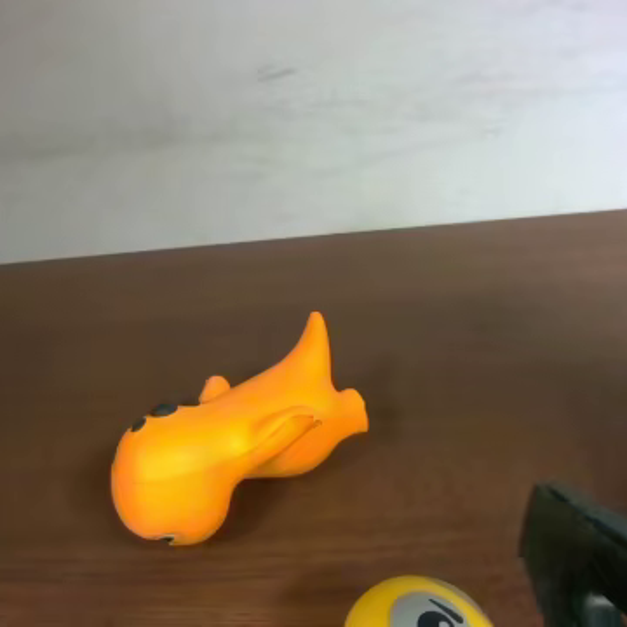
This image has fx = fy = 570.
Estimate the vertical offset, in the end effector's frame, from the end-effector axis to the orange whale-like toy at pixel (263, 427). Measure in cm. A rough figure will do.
down 10 cm

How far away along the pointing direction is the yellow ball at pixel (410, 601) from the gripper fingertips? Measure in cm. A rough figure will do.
6 cm

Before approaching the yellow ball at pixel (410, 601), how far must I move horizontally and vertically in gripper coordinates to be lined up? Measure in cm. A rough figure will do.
right 5 cm / down 10 cm

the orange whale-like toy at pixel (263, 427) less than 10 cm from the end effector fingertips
no

